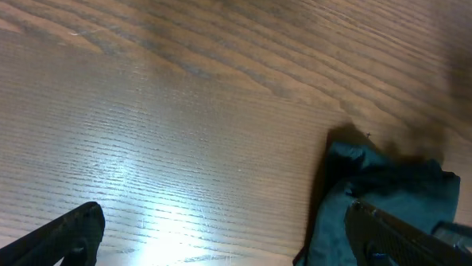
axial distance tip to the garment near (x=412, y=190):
5.5 inches.
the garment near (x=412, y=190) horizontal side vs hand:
Right.
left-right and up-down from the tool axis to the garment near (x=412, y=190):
7.8 inches to the right, then 4.3 inches down.
